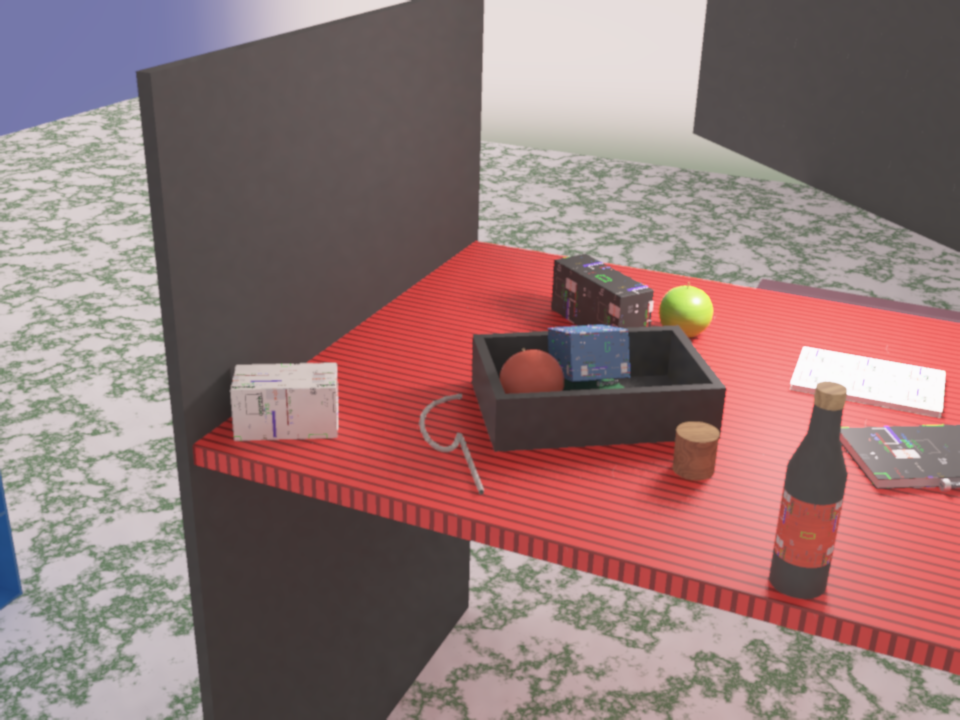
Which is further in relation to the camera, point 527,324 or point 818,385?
point 527,324

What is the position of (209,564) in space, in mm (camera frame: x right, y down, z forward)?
(-364, 275, 1522)

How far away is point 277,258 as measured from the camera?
1.529m

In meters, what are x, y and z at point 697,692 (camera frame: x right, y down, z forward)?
(0.445, 0.680, 2.311)

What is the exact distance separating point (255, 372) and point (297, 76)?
0.393 meters

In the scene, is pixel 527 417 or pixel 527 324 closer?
pixel 527 417

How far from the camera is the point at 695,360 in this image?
4.990 ft

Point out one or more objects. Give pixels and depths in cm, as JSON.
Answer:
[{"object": "box", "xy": [285, 401], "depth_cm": 142.6}, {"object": "cylinder", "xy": [695, 450], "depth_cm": 136.7}]

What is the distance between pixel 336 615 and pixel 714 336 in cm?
78.5

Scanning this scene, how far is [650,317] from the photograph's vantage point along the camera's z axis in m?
1.733

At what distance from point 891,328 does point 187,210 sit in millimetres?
1132

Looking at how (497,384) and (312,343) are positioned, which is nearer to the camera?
(497,384)

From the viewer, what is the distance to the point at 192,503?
4.782 ft

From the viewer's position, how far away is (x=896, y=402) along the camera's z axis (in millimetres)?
1565

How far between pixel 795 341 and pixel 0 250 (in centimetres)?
370.2

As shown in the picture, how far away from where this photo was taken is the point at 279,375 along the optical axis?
1.451 m

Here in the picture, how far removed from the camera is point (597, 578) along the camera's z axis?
265.4cm

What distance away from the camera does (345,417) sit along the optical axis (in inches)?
59.35
